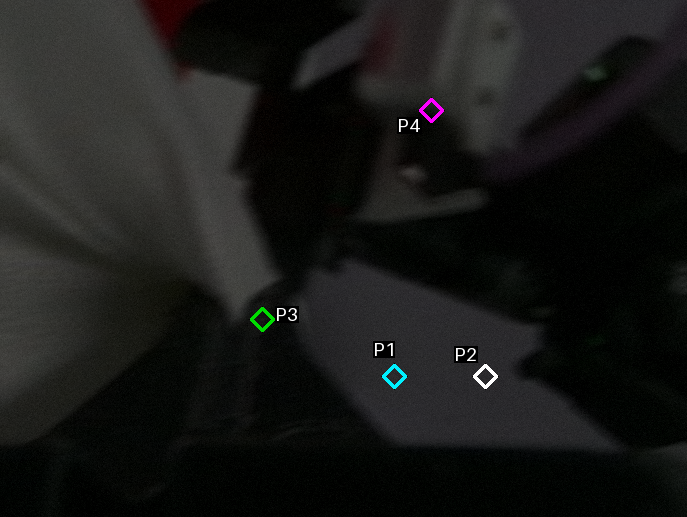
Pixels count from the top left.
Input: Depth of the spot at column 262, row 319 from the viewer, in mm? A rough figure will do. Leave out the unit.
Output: 121
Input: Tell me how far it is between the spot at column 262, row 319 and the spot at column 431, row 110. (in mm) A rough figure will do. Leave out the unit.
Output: 130
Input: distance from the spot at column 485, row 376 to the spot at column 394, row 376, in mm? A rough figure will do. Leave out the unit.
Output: 89
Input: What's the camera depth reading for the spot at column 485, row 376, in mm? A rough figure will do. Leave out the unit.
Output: 870
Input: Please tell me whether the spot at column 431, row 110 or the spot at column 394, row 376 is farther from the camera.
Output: spot at column 394, row 376
